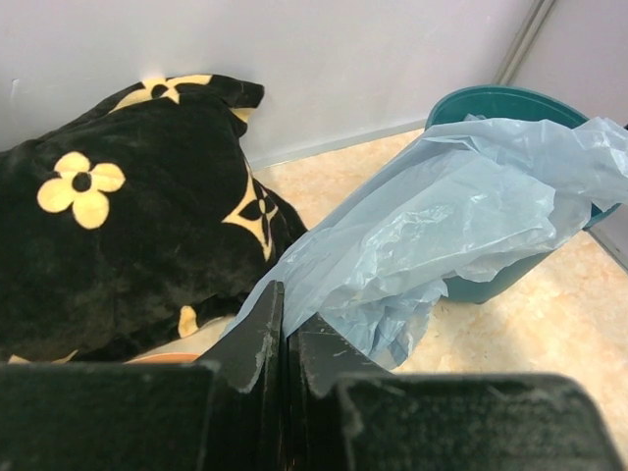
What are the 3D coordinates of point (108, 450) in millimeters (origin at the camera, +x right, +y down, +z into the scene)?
(-14, 15, 29)

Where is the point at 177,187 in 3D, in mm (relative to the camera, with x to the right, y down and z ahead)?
(-182, -63, 550)

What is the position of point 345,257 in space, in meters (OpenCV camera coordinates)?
(0.009, 0.006, 0.126)

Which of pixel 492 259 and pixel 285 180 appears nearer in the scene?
pixel 492 259

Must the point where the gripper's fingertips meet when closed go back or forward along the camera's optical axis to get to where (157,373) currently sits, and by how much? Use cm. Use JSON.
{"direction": "back", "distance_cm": 11.6}

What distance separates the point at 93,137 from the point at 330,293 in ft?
1.761

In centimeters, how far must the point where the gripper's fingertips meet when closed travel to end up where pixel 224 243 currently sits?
46.3

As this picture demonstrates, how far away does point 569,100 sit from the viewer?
2.880 feet

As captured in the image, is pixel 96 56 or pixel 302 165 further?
pixel 302 165

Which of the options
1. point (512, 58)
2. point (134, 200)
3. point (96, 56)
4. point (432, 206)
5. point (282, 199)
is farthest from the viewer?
point (512, 58)

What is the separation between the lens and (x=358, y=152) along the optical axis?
35.68 inches

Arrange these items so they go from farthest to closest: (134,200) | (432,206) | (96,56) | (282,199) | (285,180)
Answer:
1. (285,180)
2. (282,199)
3. (96,56)
4. (134,200)
5. (432,206)

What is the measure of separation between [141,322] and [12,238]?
206 millimetres

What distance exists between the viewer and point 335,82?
814mm

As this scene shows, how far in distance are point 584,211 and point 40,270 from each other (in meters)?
0.511

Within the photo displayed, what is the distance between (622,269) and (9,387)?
3.159 feet

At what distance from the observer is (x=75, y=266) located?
0.479 meters

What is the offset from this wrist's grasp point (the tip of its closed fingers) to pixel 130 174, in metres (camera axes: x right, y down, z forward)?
(-0.224, -0.097, 0.374)

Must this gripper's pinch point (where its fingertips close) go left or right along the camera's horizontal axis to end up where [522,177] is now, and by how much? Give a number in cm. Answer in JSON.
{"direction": "right", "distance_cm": 7.4}

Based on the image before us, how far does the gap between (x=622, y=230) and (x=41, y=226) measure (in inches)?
38.66

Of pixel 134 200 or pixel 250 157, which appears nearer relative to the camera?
pixel 134 200

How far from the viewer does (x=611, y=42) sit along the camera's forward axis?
0.775m

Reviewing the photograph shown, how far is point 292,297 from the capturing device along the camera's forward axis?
123 millimetres

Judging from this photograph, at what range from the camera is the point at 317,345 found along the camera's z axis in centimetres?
8.9

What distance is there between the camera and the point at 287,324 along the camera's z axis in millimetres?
104

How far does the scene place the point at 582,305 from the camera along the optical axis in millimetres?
746

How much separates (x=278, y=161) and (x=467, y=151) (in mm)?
750
